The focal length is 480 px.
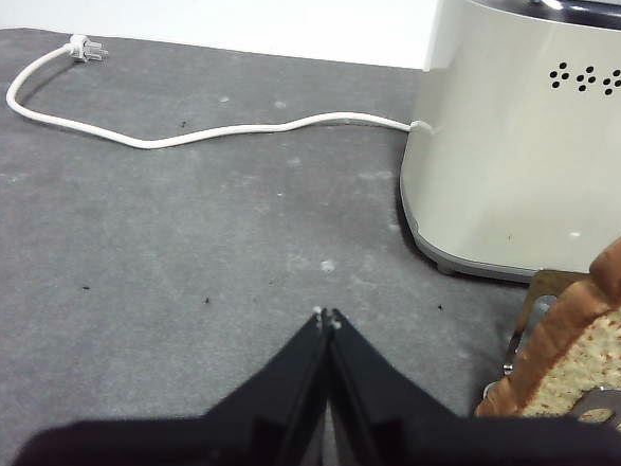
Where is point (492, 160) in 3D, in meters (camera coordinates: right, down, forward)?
(0.102, -0.041, 0.267)

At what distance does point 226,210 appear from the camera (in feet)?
1.244

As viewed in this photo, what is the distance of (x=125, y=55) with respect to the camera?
65.8 cm

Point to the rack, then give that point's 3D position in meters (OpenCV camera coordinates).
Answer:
(616,402), at (0.124, 0.069, 0.191)

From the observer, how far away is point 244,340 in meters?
0.274

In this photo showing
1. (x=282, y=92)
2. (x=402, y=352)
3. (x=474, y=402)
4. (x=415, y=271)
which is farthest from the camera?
(x=282, y=92)

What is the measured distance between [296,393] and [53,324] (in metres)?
0.237

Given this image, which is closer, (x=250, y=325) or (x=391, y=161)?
(x=250, y=325)

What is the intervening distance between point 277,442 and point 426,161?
10.55 inches

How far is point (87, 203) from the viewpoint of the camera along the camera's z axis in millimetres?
372

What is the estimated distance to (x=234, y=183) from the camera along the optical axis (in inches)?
16.27

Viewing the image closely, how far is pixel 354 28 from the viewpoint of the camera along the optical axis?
2.314ft

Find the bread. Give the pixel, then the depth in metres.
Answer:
[595, 344], 0.169 metres

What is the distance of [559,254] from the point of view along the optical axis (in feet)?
0.972

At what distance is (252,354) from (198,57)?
1.730 feet

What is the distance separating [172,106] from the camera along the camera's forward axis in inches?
21.00

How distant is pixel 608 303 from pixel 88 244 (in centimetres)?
30.7

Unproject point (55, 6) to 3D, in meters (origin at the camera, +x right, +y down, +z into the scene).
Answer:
(-0.362, -0.322, 0.695)

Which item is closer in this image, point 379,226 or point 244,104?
point 379,226

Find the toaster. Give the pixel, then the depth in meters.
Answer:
(521, 132), 0.253 meters
